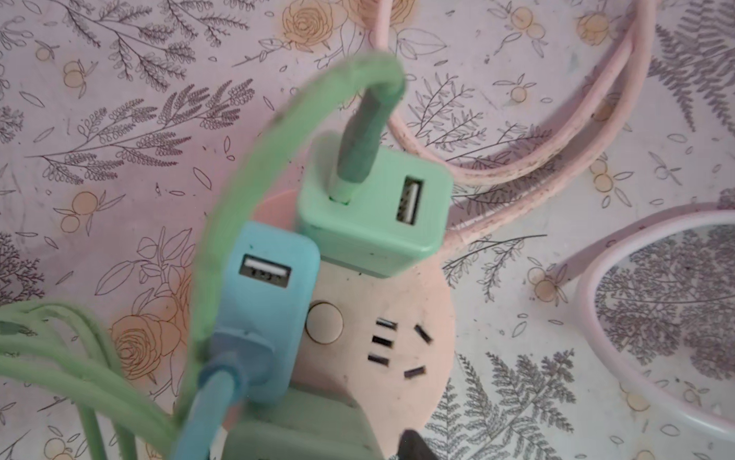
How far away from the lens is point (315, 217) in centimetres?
9.2

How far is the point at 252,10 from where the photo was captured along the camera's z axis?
0.582 feet

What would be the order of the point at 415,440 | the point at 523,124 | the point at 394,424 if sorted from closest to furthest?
the point at 415,440 < the point at 394,424 < the point at 523,124

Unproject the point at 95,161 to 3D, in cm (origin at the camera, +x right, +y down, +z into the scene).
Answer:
(-12.9, -3.0, 14.8)

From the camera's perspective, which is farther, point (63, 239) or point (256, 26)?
point (256, 26)

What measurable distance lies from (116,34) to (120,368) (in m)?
0.15

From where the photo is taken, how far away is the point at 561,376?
0.17 metres

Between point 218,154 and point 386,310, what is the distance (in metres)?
0.10

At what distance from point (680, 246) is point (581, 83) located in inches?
3.45

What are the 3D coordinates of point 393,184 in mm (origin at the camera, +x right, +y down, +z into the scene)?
(6, -11, 96)

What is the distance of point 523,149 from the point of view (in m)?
0.19

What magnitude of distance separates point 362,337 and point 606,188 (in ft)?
0.48

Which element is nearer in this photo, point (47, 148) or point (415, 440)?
point (415, 440)

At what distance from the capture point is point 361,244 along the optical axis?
0.327 feet

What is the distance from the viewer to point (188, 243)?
0.15 m

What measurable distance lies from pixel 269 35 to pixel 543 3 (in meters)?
0.15

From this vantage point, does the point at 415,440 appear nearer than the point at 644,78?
Yes

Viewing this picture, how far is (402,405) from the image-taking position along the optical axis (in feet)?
0.41

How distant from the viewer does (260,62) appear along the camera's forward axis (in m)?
0.17

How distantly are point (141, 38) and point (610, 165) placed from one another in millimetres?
241

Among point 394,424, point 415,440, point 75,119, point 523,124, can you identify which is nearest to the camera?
point 415,440

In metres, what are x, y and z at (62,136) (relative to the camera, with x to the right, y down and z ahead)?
(-0.145, -0.042, 0.147)

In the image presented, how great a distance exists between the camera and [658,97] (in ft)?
0.69
